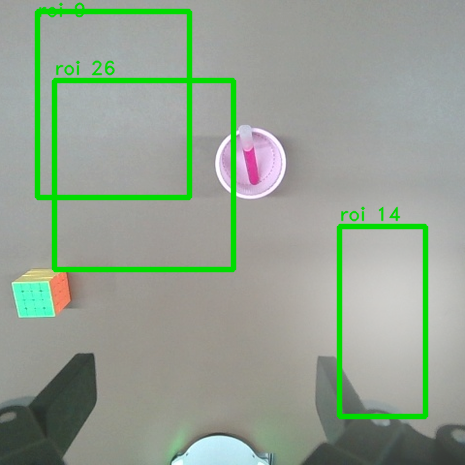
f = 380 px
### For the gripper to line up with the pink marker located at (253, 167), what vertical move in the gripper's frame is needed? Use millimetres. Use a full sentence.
In the wrist view, the vertical jog that puts the tool tip in line with the pink marker located at (253, 167) is 127 millimetres up.

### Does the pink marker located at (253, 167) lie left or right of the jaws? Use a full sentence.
To grasp the pink marker located at (253, 167), the jaws have to slide right.

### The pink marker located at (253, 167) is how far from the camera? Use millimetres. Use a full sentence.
The camera's distance to the pink marker located at (253, 167) comes out to 520 millimetres.

